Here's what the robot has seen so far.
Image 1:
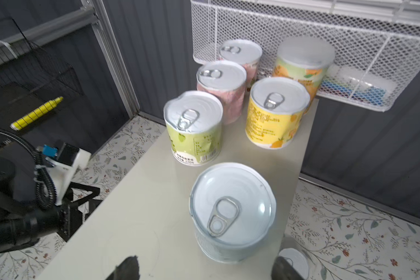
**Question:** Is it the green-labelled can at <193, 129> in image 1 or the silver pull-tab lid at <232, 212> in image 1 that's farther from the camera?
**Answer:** green-labelled can

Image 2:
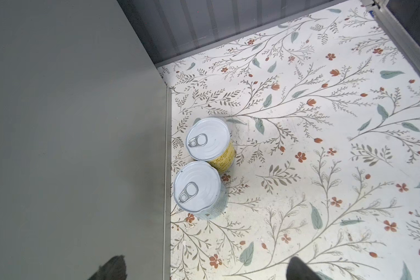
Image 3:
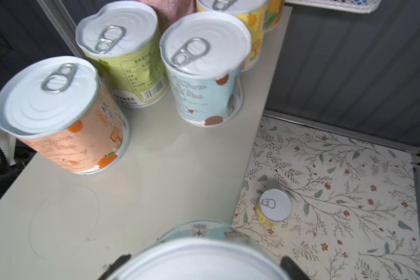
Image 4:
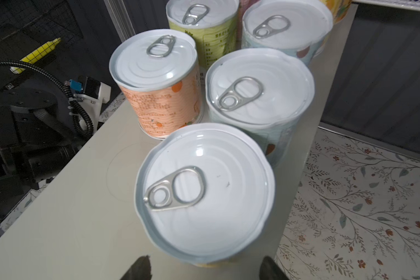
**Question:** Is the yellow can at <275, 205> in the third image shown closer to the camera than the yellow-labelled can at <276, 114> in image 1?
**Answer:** nope

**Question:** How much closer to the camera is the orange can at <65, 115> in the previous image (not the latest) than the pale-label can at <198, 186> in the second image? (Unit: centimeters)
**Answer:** 14.3

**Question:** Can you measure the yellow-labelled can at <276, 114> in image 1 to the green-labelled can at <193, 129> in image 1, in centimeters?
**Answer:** 10.3

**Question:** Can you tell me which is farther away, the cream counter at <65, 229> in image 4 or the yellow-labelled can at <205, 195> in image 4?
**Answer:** cream counter

